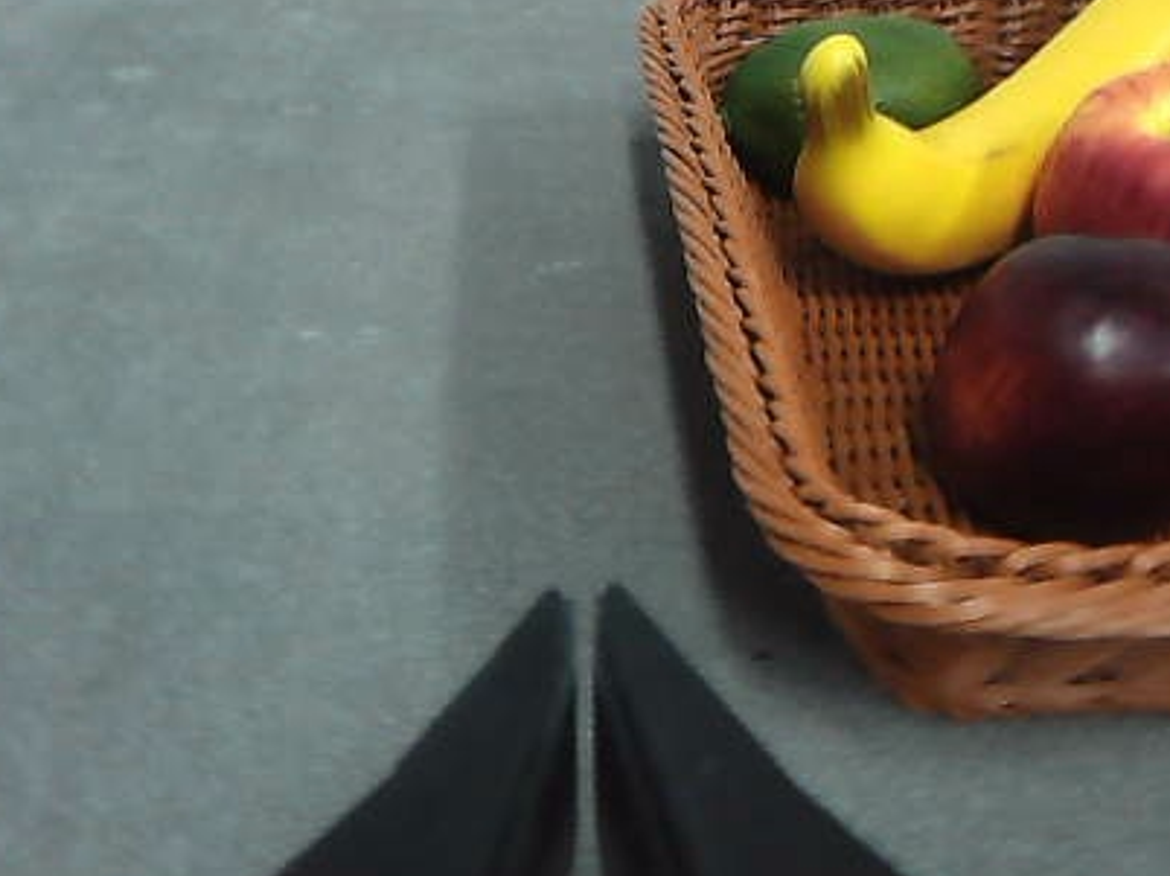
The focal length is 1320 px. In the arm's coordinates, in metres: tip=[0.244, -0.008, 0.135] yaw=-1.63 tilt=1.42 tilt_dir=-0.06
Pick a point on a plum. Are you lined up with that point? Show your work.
Plum: at (1087, 379)
Spot straight below the gripper: below the picture
Error right in the picture ≈ 0.097 m
Error up in the picture ≈ 0.125 m
Picture right, in the arm's axes = (cos(yaw), sin(yaw)) = (cos(-1.63), sin(-1.63)) = (-0.059, -0.998)
Picture up, in the arm's axes = (-sin(yaw), cos(yaw)) = (0.998, -0.059)
Move = error right × picture right + error up × picture up = 0.097 × (-0.059, -0.998) + 0.125 × (0.998, -0.059) = (0.119, -0.104) m
New position = tip + move = (0.244, -0.008) + (0.119, -0.104) = (0.363, -0.112) m
Length of the move = √(0.119² + (-0.104)²) = 0.158 m
Lined up (within 0.02 m)? 0.158 ≥ 0.02, so no
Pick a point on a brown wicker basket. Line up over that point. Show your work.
Brown wicker basket: at (1031, 586)
Spot straight below the gripper: below the picture
Error right in the picture ≈ 0.071 m
Error up in the picture ≈ 0.069 m
Picture right, in the arm's axes = (cos(yaw), sin(yaw)) = (cos(-1.63), sin(-1.63)) = (-0.059, -0.998)
Picture up, in the arm's axes = (-sin(yaw), cos(yaw)) = (0.998, -0.059)
Move = error right × picture right + error up × picture up = 0.071 × (-0.059, -0.998) + 0.069 × (0.998, -0.059) = (0.065, -0.075) m
New position = tip + move = (0.244, -0.008) + (0.065, -0.075) = (0.309, -0.083) m
Length of the move = √(0.065² + (-0.075)²) = 0.099 m
Already lined up (within 0.02 m)? 0.099 ≥ 0.02, so no
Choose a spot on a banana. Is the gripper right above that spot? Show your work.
Banana: at (1031, 91)
Spot straight below the gripper: below the picture
Error right in the picture ≈ 0.129 m
Error up in the picture ≈ 0.272 m
Picture right, in the arm's axes = (cos(yaw), sin(yaw)) = (cos(-1.63), sin(-1.63)) = (-0.059, -0.998)
Picture up, in the arm's axes = (-sin(yaw), cos(yaw)) = (0.998, -0.059)
Move = error right × picture right + error up × picture up = 0.129 × (-0.059, -0.998) + 0.272 × (0.998, -0.059) = (0.264, -0.145) m
New position = tip + move = (0.244, -0.008) + (0.264, -0.145) = (0.508, -0.153) m
Length of the move = √(0.264² + (-0.145)²) = 0.301 m
Lined up (within 0.02 m)? 0.301 ≥ 0.02, so no
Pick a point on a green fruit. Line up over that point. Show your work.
Green fruit: at (915, 68)
Spot straight below the gripper: below the picture
Error right in the picture ≈ 0.101 m
Error up in the picture ≈ 0.294 m
Picture right, in the arm's axes = (cos(yaw), sin(yaw)) = (cos(-1.63), sin(-1.63)) = (-0.059, -0.998)
Picture up, in the arm's axes = (-sin(yaw), cos(yaw)) = (0.998, -0.059)
Move = error right × picture right + error up × picture up = 0.101 × (-0.059, -0.998) + 0.294 × (0.998, -0.059) = (0.287, -0.118) m
New position = tip + move = (0.244, -0.008) + (0.287, -0.118) = (0.531, -0.126) m
Length of the move = √(0.287² + (-0.118)²) = 0.310 m
Already lined up (within 0.02 m)? 0.310 ≥ 0.02, so no
